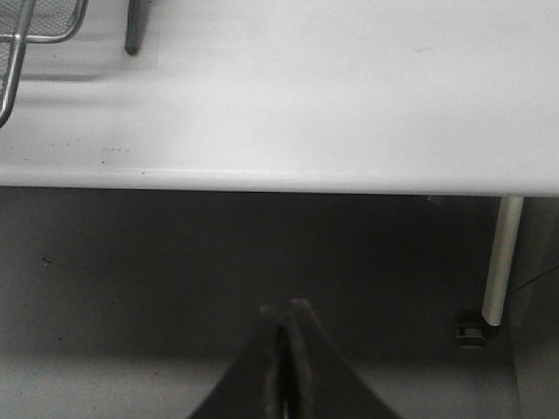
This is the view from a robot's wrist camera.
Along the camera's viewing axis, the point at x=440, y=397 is 1.037 m out.
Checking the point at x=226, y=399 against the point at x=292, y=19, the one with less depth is the point at x=226, y=399.
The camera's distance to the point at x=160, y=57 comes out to 0.419 m.
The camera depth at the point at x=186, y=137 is 0.391 m.
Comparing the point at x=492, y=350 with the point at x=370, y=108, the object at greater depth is the point at x=492, y=350.
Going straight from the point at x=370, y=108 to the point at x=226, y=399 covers 0.352 m.
